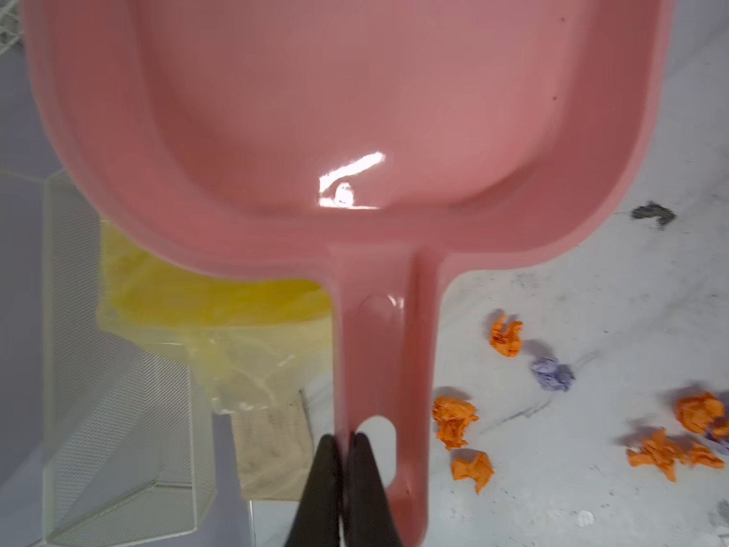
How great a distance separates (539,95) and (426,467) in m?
0.11

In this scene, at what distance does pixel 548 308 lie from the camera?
0.35 meters

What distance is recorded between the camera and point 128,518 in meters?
0.30

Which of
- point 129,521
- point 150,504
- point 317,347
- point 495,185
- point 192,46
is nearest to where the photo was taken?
point 192,46

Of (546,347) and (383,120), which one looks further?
(546,347)

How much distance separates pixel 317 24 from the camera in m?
0.09

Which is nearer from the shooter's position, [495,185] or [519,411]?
[495,185]

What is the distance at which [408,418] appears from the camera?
9.3cm

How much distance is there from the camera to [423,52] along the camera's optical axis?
0.10 metres

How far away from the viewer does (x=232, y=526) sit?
0.47 m

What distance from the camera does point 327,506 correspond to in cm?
7.0

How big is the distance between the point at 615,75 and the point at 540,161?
0.03m

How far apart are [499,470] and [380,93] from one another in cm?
38.2

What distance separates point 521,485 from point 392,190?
0.37 m

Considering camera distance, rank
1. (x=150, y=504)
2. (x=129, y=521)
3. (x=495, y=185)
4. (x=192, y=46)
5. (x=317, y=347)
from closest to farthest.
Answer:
(x=192, y=46) → (x=495, y=185) → (x=317, y=347) → (x=129, y=521) → (x=150, y=504)

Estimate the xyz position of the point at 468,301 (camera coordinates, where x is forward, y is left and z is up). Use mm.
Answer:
(380, -116, -30)

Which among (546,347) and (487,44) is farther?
(546,347)

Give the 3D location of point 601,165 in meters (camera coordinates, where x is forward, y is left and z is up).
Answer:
(0.092, -0.064, 0.027)

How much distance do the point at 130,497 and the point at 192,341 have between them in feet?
0.98

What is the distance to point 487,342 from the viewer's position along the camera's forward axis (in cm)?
37.0

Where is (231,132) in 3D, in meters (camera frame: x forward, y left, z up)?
(0.093, 0.039, 0.038)

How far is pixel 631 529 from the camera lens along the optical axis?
31.7cm
